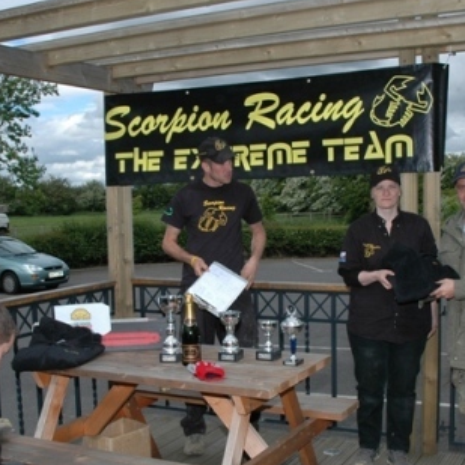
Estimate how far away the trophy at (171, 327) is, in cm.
346.5
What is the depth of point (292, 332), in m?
3.288
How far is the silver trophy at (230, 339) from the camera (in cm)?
348.5
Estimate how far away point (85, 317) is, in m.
3.740
